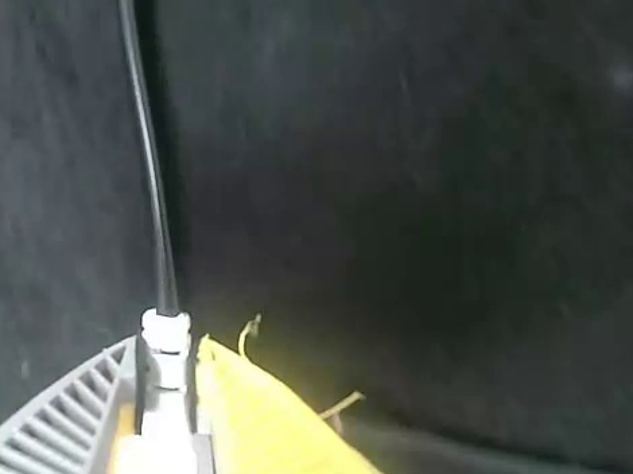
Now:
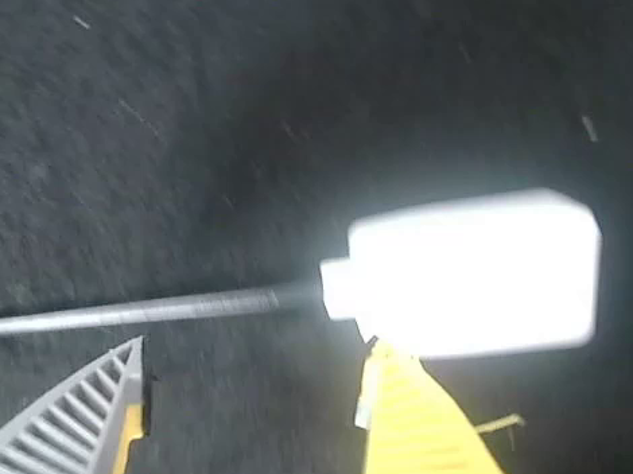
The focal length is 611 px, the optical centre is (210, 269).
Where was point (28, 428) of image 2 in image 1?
on the gripper
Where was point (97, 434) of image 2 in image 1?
on the gripper
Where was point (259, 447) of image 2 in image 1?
out of view
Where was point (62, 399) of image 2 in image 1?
on the gripper
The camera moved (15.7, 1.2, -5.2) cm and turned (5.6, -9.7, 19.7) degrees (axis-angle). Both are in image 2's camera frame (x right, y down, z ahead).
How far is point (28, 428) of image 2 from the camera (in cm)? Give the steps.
Match in image 1: it moves with the camera, so can't triangulate
Estimated depth ~ 9.9 cm
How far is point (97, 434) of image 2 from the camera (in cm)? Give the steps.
Match in image 1: it moves with the camera, so can't triangulate
Estimated depth ~ 10.0 cm
